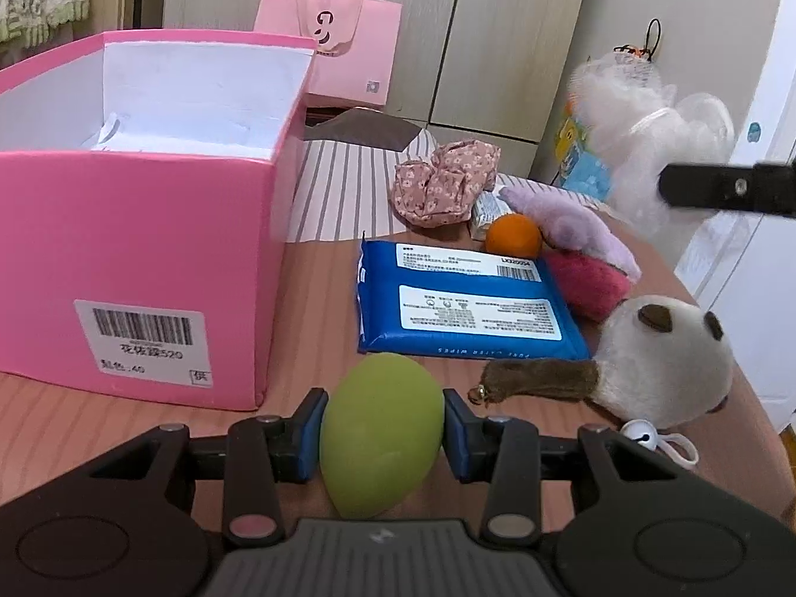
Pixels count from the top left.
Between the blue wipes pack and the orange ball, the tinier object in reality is the orange ball.
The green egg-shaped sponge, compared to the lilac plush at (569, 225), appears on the left side in the image.
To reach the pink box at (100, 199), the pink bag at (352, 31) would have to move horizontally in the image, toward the left.
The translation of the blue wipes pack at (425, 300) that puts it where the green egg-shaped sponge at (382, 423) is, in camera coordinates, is 2 centimeters to the left, 3 centimeters down and 11 centimeters back.
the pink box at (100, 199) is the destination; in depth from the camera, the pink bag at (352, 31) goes closer
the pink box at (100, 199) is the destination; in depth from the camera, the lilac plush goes closer
